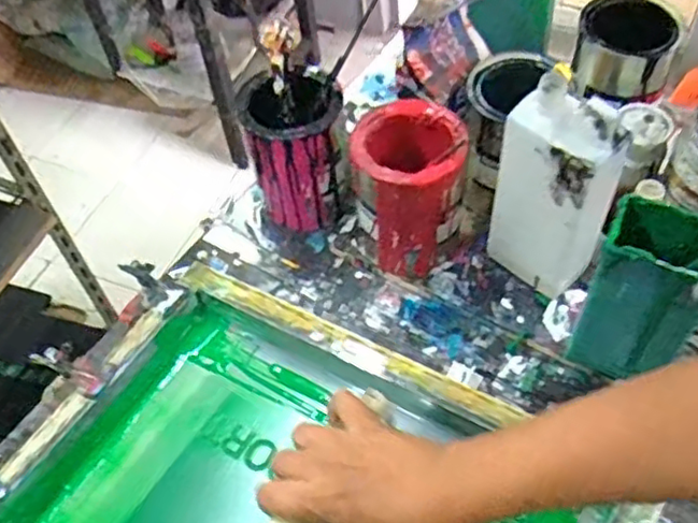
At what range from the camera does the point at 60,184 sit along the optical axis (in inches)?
81.68

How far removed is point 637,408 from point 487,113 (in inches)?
15.15

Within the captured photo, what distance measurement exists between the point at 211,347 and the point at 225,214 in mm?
189

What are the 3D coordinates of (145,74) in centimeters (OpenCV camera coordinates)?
(-53.3, -48.8, 194.0)

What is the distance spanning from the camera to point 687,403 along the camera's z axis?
36.4cm

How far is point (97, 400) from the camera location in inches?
25.19

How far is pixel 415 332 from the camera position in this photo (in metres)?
0.712

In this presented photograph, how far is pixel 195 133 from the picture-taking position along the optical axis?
2.309m

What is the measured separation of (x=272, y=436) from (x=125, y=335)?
0.199 m

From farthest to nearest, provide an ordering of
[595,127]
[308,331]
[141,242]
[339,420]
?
[141,242], [308,331], [595,127], [339,420]

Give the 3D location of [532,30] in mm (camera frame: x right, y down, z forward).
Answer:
(213, -260, 800)

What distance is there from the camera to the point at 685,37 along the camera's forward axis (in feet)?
7.300

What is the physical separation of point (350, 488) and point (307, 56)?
2.071m

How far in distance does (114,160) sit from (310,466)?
1.785 m

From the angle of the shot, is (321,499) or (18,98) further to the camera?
(18,98)

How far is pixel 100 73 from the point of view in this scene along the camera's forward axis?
91.00 inches

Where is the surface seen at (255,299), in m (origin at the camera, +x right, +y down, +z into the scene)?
(-0.091, 0.040, 0.691)

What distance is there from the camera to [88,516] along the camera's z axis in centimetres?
60.9

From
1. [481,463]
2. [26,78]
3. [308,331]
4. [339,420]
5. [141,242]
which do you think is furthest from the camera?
[26,78]

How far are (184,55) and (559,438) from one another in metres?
1.768

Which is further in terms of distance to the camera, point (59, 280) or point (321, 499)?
point (59, 280)

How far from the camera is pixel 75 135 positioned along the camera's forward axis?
2.036 m

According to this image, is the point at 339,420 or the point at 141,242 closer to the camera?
the point at 339,420
